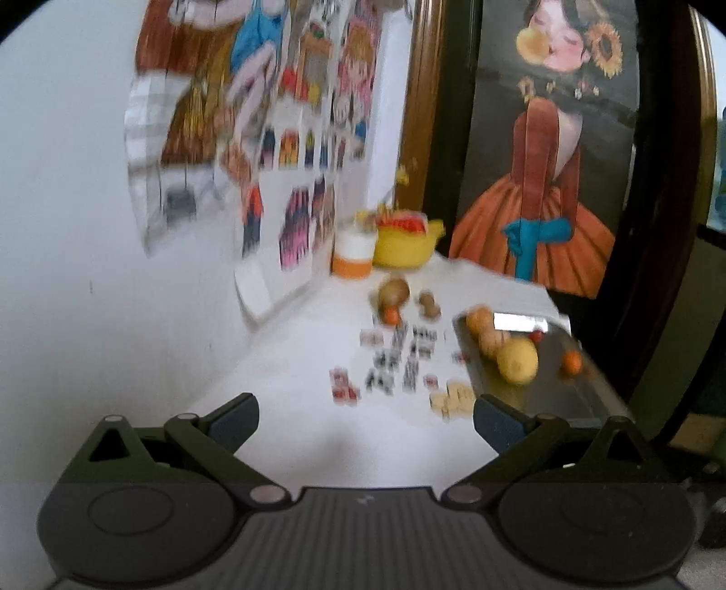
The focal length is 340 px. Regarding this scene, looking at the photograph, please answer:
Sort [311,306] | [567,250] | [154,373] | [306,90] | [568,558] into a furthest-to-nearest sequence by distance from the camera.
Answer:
[567,250] → [311,306] → [306,90] → [154,373] → [568,558]

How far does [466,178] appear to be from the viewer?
97.7cm

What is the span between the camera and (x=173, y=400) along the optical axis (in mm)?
277

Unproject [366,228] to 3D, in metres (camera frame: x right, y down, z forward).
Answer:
(0.001, -0.169, 0.642)

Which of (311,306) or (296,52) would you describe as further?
(311,306)

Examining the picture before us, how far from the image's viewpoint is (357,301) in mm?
578

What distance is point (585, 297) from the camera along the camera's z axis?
41.55 inches

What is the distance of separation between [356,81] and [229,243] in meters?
0.459

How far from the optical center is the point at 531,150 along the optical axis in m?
0.889

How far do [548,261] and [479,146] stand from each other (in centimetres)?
45.5

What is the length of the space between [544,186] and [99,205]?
1.132 metres

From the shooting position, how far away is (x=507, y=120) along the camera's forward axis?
862 mm

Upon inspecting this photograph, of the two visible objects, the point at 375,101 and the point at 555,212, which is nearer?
the point at 375,101

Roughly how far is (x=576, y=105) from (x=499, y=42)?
1.061 ft

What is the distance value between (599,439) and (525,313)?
60.8 cm

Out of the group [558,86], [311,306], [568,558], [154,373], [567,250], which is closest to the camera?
[568,558]

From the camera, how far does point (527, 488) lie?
0.057 meters

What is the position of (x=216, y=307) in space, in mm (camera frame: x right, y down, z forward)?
(-157, -8, 329)

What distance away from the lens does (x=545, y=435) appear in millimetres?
81

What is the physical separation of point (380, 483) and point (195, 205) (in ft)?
0.947

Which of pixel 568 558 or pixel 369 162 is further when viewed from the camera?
pixel 369 162

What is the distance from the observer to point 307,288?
55.9 cm

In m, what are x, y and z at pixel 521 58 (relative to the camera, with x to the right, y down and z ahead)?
(0.497, -0.820, 0.755)
